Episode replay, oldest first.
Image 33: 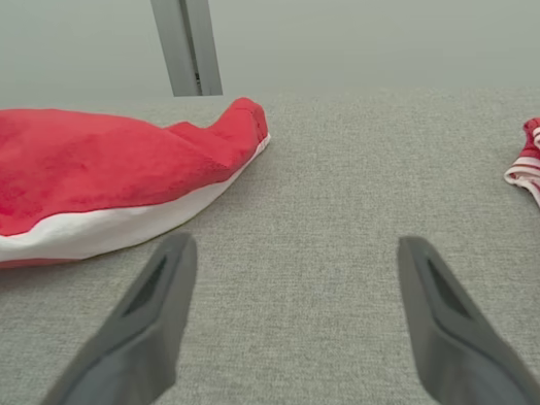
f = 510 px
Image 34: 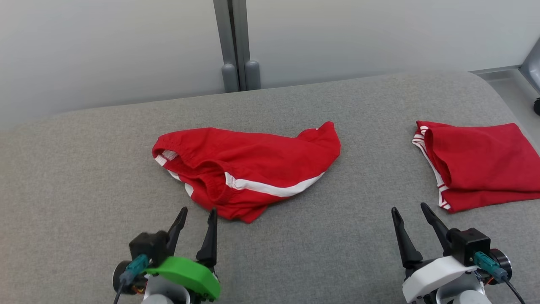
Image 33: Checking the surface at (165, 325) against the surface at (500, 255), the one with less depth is the surface at (165, 325).
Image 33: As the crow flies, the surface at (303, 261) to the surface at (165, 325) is 17cm.
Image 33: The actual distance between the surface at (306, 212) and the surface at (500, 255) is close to 10cm.
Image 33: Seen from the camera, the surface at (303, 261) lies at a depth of 25cm.
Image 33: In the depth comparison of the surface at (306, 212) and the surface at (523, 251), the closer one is the surface at (523, 251).
